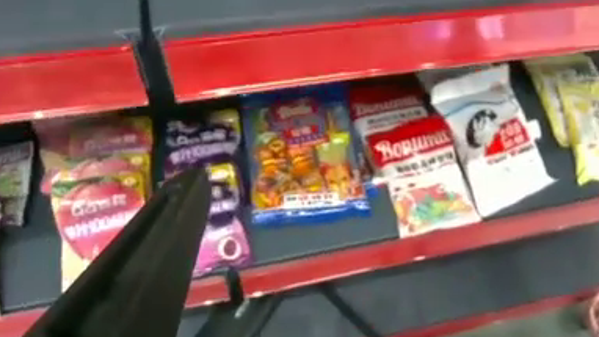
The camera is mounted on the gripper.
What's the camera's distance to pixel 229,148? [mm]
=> 743 mm
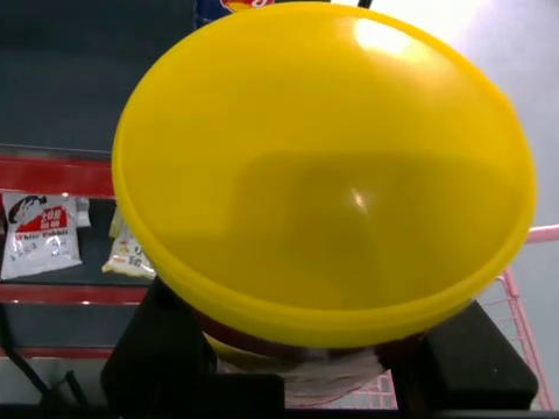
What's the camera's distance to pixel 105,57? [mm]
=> 405 mm
